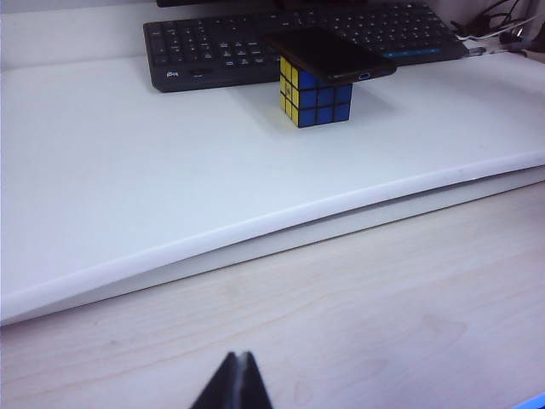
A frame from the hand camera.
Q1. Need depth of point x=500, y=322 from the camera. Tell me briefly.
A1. Estimated at 0.266 m.

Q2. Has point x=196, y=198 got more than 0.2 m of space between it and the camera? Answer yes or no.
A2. Yes

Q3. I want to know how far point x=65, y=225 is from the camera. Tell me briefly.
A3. Point x=65, y=225 sits about 0.273 m away.

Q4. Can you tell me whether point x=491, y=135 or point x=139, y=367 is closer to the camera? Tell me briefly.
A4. Point x=139, y=367, it seems.

